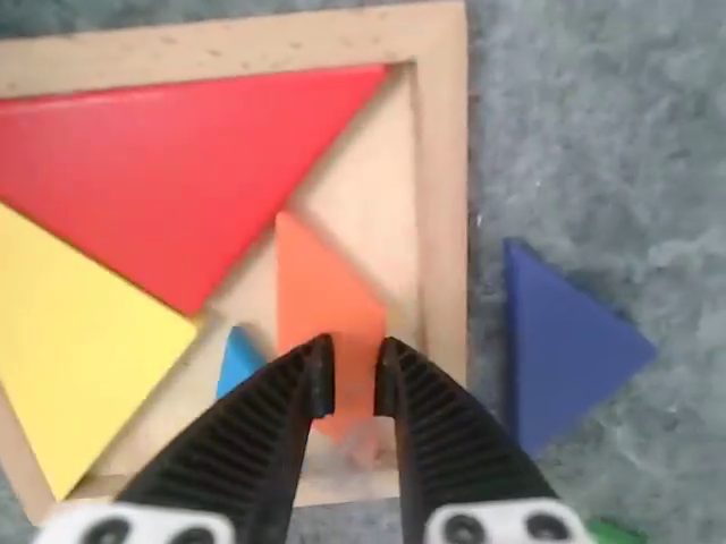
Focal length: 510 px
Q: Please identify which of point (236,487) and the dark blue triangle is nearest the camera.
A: Point (236,487)
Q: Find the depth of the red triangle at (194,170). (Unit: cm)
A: 11.4 cm
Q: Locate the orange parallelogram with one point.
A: (323,289)
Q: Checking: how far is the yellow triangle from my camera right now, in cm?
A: 13.4 cm
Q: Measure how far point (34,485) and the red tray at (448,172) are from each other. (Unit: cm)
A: There isn't a red tray in this view.
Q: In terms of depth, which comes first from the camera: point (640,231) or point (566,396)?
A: Point (640,231)
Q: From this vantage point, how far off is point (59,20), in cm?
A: 10.6 cm
